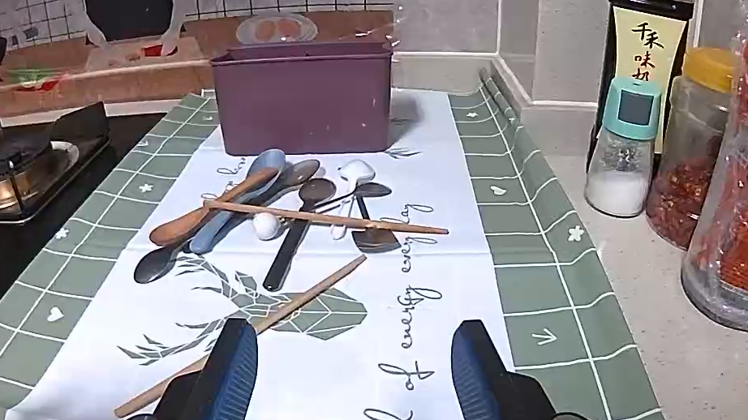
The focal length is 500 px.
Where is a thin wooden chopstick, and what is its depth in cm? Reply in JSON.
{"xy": [232, 206], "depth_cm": 41.6}
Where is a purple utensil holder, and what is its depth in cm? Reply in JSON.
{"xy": [290, 96], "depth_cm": 49.6}
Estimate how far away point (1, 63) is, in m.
0.720
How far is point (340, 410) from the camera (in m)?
0.258
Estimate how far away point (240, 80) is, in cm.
48.9
